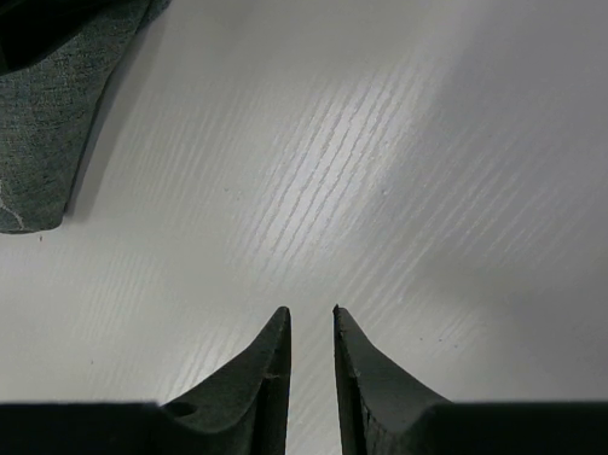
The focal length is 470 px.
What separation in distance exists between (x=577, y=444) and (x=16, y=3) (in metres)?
0.190

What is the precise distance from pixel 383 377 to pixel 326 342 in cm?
12.3

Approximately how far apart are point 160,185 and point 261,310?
81 mm

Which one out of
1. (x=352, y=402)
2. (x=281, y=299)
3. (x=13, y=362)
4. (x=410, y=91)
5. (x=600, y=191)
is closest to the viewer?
(x=352, y=402)

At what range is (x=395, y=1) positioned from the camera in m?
0.171

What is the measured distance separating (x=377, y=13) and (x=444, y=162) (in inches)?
2.34

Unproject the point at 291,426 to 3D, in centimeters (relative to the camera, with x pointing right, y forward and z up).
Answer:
(-0.6, 22.9, -9.9)

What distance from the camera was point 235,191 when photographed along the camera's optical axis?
0.219 metres

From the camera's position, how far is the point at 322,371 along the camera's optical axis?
215mm

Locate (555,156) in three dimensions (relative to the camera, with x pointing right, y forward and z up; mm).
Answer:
(84, 155, 24)

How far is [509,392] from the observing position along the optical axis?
0.578ft

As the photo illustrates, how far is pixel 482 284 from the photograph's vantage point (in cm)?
17.4

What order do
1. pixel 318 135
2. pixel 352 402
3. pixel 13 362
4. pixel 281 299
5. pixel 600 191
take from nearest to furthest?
pixel 352 402 → pixel 600 191 → pixel 318 135 → pixel 281 299 → pixel 13 362

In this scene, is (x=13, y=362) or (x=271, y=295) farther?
(x=13, y=362)

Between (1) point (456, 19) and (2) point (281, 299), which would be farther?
(2) point (281, 299)

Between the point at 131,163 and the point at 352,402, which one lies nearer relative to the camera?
the point at 352,402

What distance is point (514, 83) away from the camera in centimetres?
15.8

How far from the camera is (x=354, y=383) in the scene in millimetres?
86

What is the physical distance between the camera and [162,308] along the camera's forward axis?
0.838 ft

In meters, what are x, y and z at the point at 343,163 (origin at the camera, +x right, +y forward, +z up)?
(0.016, 0.191, 0.026)

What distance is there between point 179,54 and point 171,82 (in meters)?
0.013

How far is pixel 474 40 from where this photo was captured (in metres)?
0.161

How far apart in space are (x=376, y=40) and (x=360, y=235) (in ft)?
0.245
